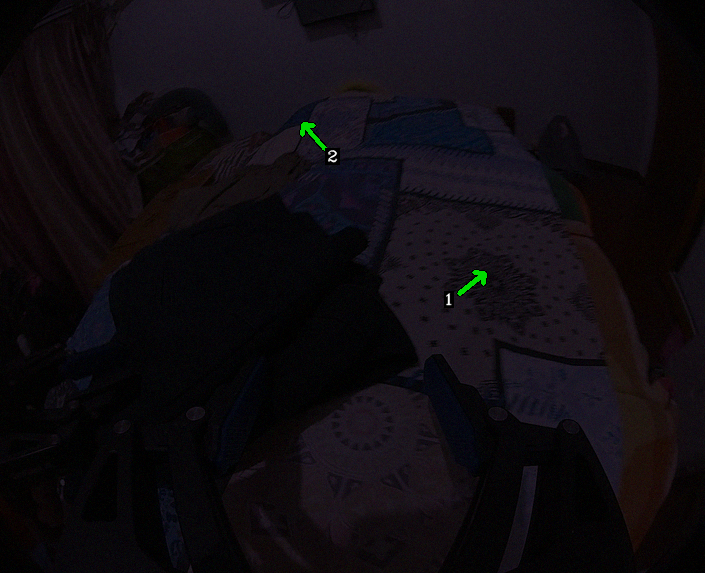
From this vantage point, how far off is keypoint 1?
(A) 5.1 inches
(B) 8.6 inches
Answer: B
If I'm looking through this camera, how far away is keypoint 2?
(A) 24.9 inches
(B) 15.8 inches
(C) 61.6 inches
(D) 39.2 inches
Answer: A
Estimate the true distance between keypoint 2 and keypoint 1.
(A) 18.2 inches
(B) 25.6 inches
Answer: B
